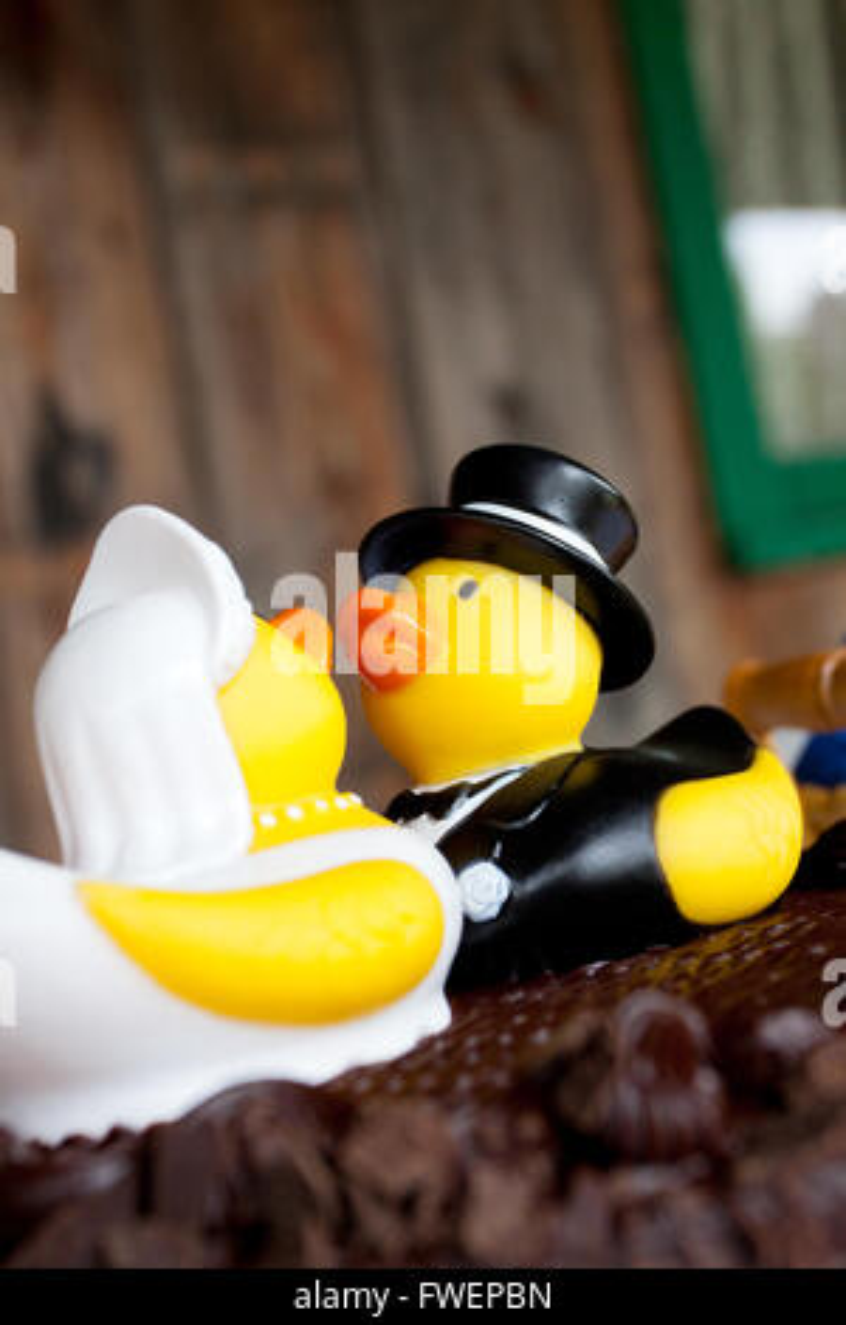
Tell me the distance from the camera to the black tuxedo at <576, 847>. Report lengths in millimeters. about 369 mm
Please report the distance between the lens and the black top hat at <531, 539>. Report lengths in millimeters. about 385 mm
Any idea how far the black top hat at <531, 539> is from the white veil at <148, 706> (millimeters)? about 77 mm
How far off is the groom rubber duck at <525, 717> from the black tuxedo at <576, 847> (millimeters)? about 30 mm
which of point <66, 988> and the groom rubber duck at <525, 717> does the camera see from farther away the groom rubber duck at <525, 717>
